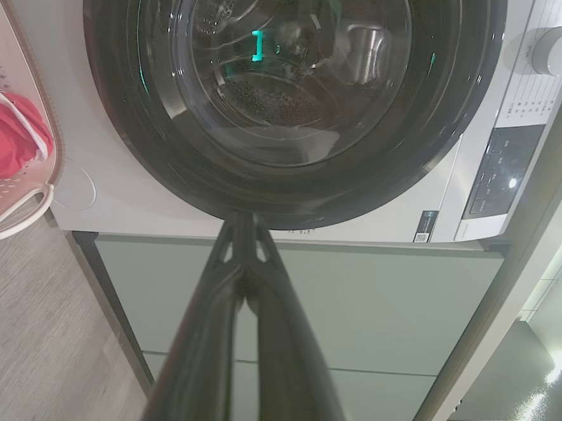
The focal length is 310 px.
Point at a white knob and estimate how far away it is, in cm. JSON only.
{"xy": [559, 49], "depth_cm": 35.8}
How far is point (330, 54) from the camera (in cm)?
42.1
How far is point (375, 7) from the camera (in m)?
0.379
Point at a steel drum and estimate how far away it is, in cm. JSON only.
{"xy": [260, 98], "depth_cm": 47.1}
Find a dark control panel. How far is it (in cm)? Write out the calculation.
Location: (498, 167)
Endpoints: (482, 217), (519, 127)
Apparent size = sqrt((519 - 482)**2 + (217 - 127)**2) = 97 px
Actual size ~ 15.2 cm
Depth = focal length * actual size / apparent size = 310 * 15.2 / 97 = 48.6 cm
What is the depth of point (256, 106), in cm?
47.7
